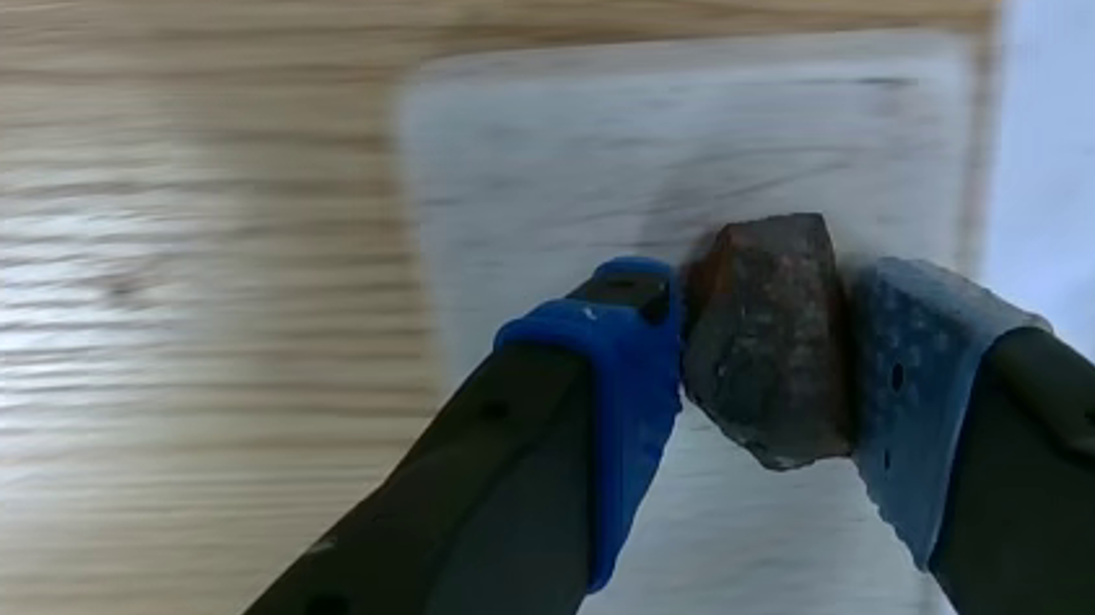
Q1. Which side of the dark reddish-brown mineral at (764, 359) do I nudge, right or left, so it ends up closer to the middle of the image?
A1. right

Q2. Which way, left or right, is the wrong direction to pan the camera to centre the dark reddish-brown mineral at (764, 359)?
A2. left

